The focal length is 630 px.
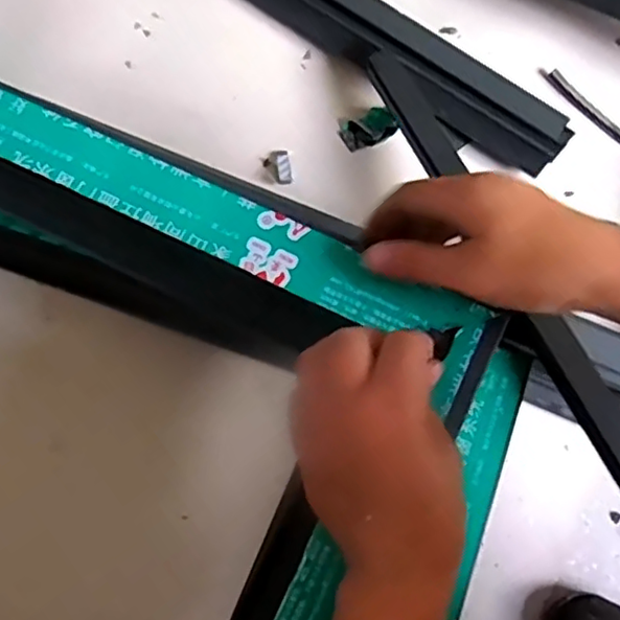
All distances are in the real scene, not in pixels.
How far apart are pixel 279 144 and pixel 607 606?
49.3 cm

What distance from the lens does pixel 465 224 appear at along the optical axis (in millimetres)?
334

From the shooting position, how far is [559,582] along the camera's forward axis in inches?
20.60

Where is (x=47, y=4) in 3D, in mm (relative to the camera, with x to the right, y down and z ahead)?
(-277, -321, 658)

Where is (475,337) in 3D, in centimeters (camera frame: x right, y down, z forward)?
(9.4, 1.7, 37.4)

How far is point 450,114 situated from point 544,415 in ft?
0.96

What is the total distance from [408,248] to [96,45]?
47.2 centimetres

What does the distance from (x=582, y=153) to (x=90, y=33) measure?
0.51 meters

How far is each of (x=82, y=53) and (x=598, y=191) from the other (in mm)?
532

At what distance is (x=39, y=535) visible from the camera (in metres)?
0.50

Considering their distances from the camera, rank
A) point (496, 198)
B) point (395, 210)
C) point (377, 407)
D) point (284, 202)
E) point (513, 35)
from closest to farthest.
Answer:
point (377, 407)
point (496, 198)
point (395, 210)
point (284, 202)
point (513, 35)

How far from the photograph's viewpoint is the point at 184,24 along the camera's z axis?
663 mm

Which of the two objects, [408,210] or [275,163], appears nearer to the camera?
[408,210]

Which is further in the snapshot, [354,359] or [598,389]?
[598,389]

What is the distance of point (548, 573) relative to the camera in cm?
52.8

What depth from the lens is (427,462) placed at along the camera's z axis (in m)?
0.29

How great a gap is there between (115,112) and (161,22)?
112 mm

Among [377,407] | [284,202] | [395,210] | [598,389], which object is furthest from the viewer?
[284,202]

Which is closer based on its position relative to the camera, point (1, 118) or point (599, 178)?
point (1, 118)

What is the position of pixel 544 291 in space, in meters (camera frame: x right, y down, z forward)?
(0.111, -0.008, 0.315)

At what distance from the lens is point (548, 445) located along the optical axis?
1.848ft

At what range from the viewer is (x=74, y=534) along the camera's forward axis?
50.5 cm

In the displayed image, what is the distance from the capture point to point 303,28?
65.5 cm
